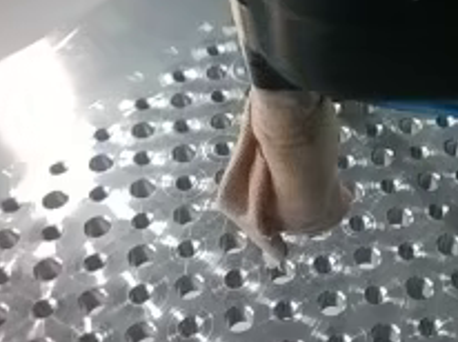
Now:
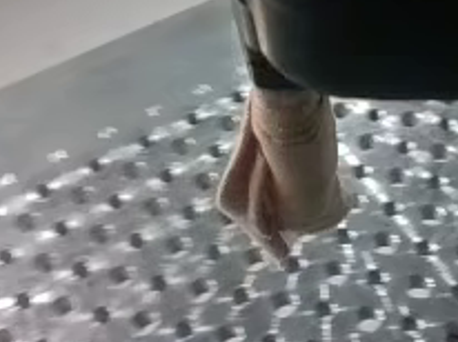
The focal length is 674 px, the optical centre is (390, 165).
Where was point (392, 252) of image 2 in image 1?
[251, 325]
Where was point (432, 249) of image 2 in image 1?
[293, 308]
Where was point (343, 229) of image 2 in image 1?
[187, 319]
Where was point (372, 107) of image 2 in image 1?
[178, 176]
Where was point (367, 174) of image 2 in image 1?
[196, 249]
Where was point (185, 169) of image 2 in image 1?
out of view
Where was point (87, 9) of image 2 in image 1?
out of view
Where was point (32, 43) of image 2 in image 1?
out of view
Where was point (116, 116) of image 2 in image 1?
out of view
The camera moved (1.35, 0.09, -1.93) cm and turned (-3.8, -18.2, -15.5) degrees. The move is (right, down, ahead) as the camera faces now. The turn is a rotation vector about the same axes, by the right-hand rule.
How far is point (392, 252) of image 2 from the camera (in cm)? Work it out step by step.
In image 1: (251, 325)
Lens distortion: small
Without the rotation = (251, 325) rotated by (3.8, 18.2, 15.5) degrees = (435, 263)
Disparity in x = 435 - 392 = 43 px
Pixels from centre = 435 - 390 = 45 px
Depth = (focal length × move right - pixels from centre × move ahead) / disparity = (674 × 1.35 - 45 × (-1.93)) / 43 = (909.9 - (-86.85)) / 43 = 996.75 / 43 = 23.2 cm
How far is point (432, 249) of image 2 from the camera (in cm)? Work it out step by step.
In image 1: (293, 308)
Lens distortion: small
Without the rotation = (293, 308) rotated by (3.8, 18.2, 15.5) degrees = (478, 260)
Disparity in x = 478 - 432 = 46 px
Pixels from centre = 478 - 390 = 88 px
Depth = (focal length × move right - pixels from centre × move ahead) / disparity = (674 × 1.35 - 88 × (-1.93)) / 46 = (909.9 - (-169.84)) / 46 = 1079.74 / 46 = 23.5 cm
